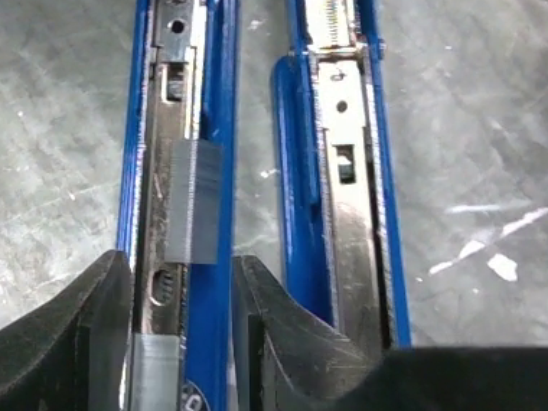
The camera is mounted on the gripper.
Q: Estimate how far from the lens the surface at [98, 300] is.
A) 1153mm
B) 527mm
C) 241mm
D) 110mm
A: D)
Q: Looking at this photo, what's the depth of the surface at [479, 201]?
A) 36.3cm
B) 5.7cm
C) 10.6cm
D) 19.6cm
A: D)
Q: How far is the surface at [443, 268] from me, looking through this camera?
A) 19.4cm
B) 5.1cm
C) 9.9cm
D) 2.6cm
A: A)
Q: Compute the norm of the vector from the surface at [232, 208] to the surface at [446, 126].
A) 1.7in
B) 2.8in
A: B)
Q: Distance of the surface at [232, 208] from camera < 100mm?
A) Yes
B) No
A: B)
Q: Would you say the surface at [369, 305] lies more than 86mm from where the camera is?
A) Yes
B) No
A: A)
